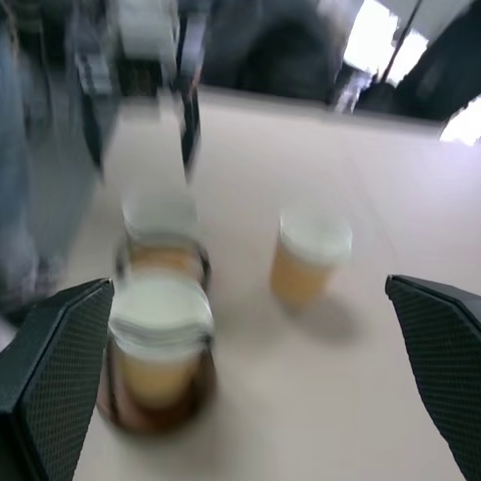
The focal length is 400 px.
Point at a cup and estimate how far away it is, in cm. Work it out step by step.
Position in the image: (296, 268)
Edges: (276, 255), (338, 266)
Size in the image = √((338 − 276)² + (266 − 255)²) = 63 px
Real size ≈ 6.0 cm
Distance = focal length × real size / size in the image = 400 × 6.0 / 63 = 38.1 cm
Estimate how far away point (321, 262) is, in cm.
36.5
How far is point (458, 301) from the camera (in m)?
0.08
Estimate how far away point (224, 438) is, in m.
0.31
